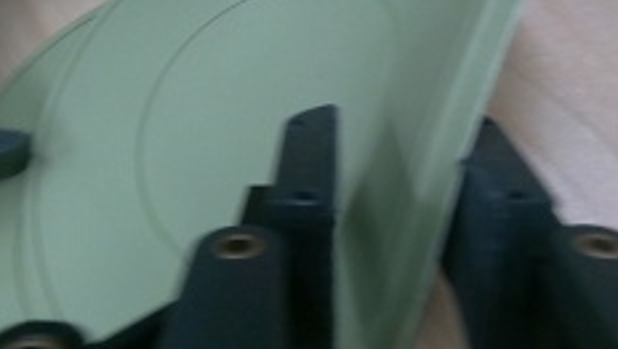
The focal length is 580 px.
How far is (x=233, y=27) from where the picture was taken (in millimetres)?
168

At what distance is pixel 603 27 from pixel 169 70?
0.12m

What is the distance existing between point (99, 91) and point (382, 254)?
12.2cm

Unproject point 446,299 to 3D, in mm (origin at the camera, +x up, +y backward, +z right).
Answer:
(-30, -142, 33)

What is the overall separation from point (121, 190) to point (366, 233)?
0.305 feet

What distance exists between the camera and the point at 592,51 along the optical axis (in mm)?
147

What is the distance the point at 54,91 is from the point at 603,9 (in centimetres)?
16.7

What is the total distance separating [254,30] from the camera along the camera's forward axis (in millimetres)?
164

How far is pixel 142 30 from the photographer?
0.597 feet

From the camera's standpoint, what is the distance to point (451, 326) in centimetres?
13.9

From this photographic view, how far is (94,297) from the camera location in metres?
0.16

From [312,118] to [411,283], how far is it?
1.23 inches

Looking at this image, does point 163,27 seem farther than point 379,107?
Yes

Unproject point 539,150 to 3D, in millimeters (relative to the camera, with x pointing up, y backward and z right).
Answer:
(6, -145, 59)

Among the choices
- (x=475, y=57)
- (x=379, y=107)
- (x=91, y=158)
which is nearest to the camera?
(x=475, y=57)

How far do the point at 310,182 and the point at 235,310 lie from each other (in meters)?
0.02

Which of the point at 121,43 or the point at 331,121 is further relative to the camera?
the point at 121,43

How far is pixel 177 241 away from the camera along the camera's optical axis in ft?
0.50

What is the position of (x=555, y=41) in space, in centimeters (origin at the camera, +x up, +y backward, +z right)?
(3.6, -15.2, 6.7)

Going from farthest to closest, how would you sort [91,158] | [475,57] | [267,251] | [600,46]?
[91,158] > [600,46] > [475,57] > [267,251]

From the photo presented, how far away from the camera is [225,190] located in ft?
0.49

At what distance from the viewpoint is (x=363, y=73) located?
0.13m

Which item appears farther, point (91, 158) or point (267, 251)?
point (91, 158)
